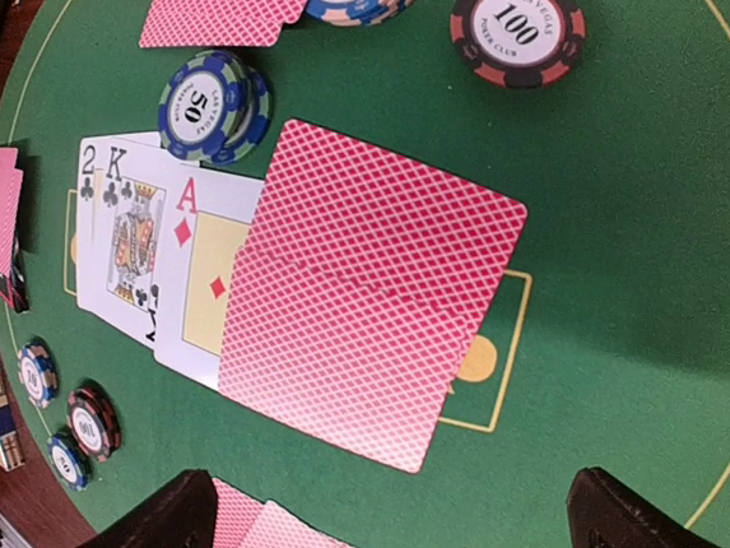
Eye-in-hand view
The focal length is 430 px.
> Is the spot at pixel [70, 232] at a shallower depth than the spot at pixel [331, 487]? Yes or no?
no
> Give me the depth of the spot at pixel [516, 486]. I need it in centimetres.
13.6 cm
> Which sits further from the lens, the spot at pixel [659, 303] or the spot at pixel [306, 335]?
the spot at pixel [306, 335]
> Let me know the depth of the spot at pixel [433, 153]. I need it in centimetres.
13.2 cm
